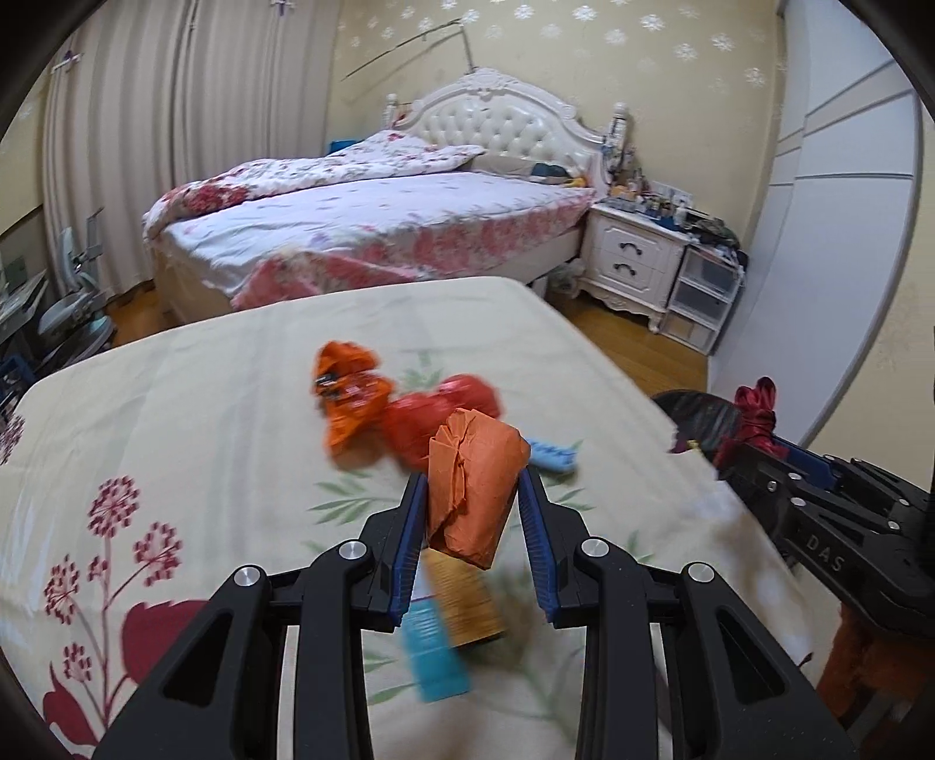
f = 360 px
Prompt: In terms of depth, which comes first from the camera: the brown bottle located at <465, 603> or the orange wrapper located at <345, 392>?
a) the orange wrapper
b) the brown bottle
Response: b)

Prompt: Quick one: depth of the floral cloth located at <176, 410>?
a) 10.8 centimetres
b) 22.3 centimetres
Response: b)

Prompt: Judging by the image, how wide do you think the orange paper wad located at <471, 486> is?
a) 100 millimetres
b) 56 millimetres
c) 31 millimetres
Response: c)

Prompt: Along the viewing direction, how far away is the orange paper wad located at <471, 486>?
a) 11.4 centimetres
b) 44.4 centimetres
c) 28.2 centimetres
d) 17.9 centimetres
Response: a)

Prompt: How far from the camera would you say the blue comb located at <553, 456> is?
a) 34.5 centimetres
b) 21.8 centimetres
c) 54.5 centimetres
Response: b)

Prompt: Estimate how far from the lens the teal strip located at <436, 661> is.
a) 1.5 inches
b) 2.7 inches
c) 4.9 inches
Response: c)

